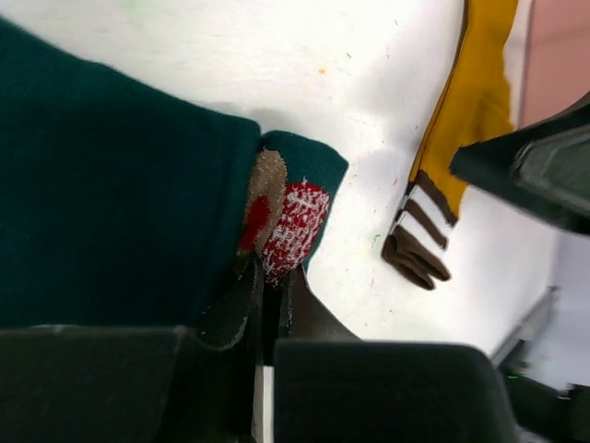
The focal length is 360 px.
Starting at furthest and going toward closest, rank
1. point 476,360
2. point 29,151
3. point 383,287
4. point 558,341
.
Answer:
point 558,341 > point 383,287 > point 29,151 > point 476,360

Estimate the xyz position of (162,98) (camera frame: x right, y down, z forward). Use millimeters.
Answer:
(-46, -44, 127)

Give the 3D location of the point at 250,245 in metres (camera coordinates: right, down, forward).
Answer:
(-0.017, 0.009, 0.140)

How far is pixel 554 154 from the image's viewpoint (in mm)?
123

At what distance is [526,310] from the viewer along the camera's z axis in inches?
21.26

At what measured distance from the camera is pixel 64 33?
105 mm

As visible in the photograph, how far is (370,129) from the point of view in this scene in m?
0.21

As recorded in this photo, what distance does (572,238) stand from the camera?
0.61m

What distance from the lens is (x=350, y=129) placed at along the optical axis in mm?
198

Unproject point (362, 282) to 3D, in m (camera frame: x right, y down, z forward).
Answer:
(0.044, 0.038, 0.231)

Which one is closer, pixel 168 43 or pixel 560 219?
pixel 168 43

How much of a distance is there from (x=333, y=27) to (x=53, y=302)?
0.550ft

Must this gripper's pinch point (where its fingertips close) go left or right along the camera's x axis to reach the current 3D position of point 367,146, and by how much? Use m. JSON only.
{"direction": "right", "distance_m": 0.049}

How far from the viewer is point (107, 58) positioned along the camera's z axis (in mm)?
114

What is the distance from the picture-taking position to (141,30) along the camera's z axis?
0.391 feet

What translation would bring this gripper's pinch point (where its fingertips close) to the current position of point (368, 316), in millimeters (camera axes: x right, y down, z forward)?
(56, 44, 93)

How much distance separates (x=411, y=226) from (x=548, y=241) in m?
0.44

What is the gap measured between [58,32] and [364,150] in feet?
0.50

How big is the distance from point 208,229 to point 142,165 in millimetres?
35

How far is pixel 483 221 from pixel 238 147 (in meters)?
0.30

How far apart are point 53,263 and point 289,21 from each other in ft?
0.44

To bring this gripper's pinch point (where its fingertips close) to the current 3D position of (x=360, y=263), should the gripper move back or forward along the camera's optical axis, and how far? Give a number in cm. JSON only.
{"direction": "forward", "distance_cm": 7.7}

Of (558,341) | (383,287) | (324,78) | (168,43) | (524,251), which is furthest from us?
(558,341)

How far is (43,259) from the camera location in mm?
110

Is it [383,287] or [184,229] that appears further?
[383,287]

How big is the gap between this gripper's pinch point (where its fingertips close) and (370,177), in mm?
97
